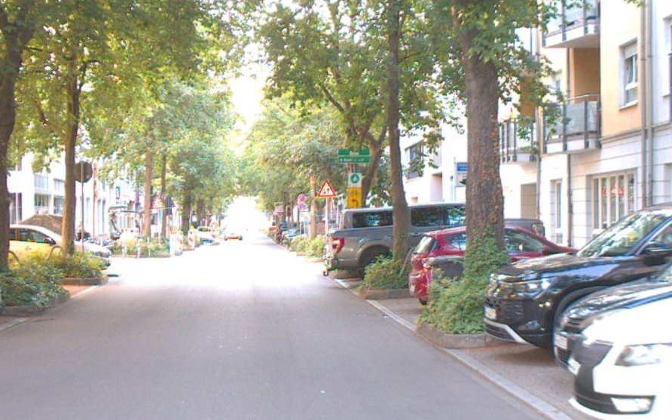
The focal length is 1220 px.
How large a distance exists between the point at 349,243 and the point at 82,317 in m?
10.9

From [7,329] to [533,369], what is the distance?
391 inches

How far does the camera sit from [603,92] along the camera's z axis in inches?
1252

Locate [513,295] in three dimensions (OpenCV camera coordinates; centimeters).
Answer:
(200, 92, 1377)

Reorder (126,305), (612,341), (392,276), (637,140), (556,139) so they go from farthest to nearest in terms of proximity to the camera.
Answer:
(556,139) → (637,140) → (392,276) → (126,305) → (612,341)

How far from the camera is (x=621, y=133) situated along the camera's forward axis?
3017cm

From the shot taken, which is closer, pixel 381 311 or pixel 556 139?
pixel 381 311

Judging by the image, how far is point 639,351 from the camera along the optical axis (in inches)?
345

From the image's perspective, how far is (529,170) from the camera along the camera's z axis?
40.3 m

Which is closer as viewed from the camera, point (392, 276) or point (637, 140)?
point (392, 276)

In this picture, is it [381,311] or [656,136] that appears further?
[656,136]

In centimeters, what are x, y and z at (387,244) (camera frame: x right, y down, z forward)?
(133, 86, 3169)

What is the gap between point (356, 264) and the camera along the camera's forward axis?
3166 centimetres

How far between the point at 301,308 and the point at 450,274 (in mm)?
4377

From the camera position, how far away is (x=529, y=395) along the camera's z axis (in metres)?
11.4

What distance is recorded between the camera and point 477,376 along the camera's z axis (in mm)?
13044

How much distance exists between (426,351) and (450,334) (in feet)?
1.42

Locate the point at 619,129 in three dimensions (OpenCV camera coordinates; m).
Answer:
(7.08, -1.92, 30.67)

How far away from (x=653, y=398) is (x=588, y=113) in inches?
959

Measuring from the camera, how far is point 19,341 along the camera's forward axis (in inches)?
682

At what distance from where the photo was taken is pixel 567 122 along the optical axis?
3338 cm

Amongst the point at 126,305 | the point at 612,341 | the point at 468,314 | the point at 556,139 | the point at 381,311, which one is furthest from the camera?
the point at 556,139

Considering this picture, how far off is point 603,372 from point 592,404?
477 millimetres
